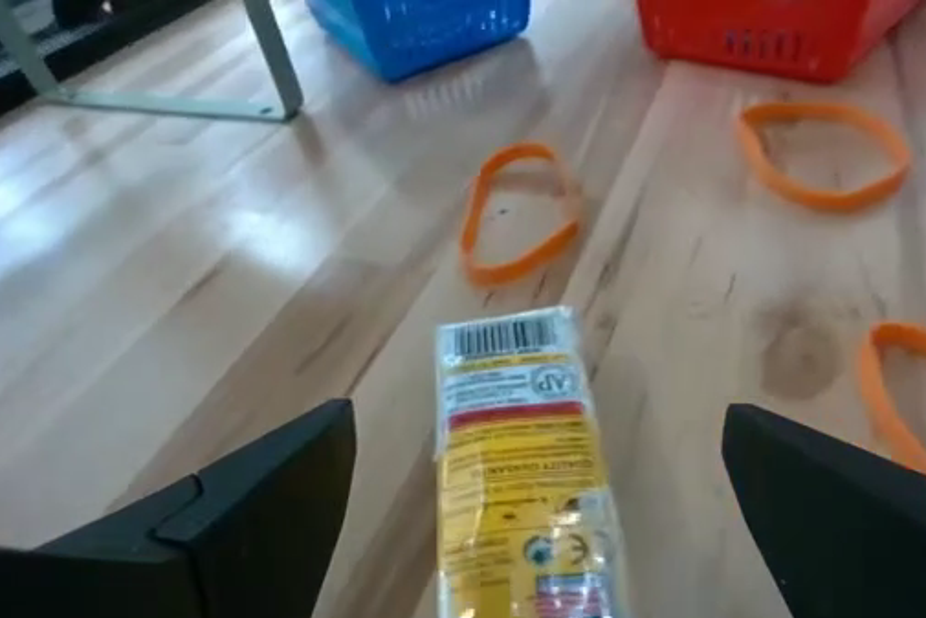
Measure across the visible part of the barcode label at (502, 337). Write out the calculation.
True size ≈ 2.5 cm
Endpoints: (455, 343), (556, 331)
Size in the image = √((556 − 455)² + (343 − 331)²) = 102 px
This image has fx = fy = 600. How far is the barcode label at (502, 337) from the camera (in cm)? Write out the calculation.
Depth = focal length × true size / size in the image = 600 × 2.5 / 102 = 14.7 cm
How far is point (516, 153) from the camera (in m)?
0.237
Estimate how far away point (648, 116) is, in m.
0.249
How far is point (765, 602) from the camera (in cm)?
11.0
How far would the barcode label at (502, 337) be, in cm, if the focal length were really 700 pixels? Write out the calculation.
Depth = focal length × true size / size in the image = 700 × 2.5 / 102 = 17.2 cm
